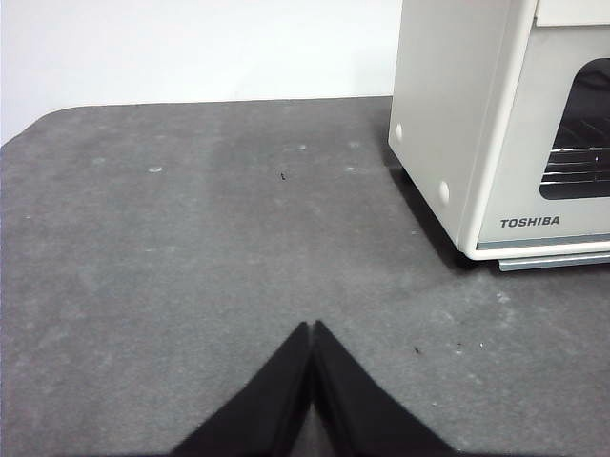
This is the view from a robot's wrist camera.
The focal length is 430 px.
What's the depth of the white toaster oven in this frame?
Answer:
24.6 centimeters
